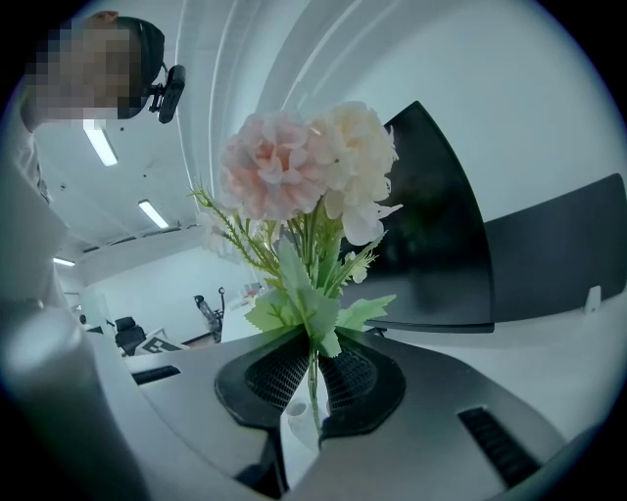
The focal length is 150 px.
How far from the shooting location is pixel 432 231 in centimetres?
17.9

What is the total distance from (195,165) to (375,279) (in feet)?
4.493

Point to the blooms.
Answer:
(298,170)

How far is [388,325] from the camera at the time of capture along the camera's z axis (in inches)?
11.67

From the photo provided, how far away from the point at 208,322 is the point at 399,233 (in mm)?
3193

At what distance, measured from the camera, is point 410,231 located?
204 mm

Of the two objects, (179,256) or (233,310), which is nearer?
(233,310)

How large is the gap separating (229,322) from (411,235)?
1566 mm

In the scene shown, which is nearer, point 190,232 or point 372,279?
point 372,279

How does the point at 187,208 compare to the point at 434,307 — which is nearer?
the point at 434,307

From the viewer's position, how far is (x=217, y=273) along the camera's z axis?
3218 millimetres

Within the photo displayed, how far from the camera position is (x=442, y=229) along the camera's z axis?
16.7 centimetres

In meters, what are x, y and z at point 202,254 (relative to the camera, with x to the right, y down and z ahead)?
(-2.839, 0.124, 3.211)

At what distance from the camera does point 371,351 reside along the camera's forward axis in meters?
0.062

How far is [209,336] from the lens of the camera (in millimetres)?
2745

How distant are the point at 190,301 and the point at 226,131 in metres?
3.641

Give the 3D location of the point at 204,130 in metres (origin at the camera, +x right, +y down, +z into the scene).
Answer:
(-0.687, -0.744, 0.640)

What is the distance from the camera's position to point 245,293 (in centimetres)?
274.2
